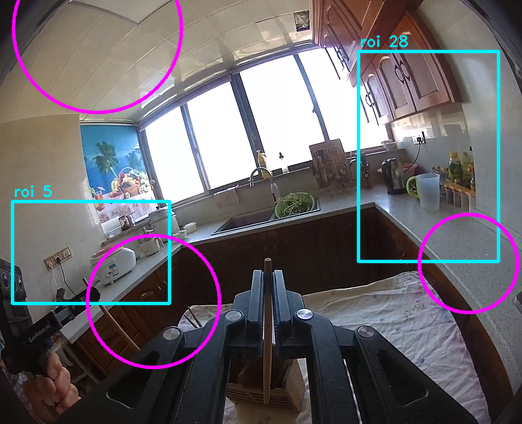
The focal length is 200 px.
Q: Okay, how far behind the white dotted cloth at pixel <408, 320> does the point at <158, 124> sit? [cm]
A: 163 cm
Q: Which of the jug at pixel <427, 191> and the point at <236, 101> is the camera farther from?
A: the point at <236, 101>
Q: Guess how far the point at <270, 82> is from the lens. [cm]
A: 162 cm
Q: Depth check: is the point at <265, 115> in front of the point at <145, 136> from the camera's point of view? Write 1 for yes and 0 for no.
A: 1
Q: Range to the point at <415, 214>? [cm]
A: 72 cm
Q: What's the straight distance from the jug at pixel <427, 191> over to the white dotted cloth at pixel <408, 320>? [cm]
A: 63 cm
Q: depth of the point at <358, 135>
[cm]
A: 159 cm
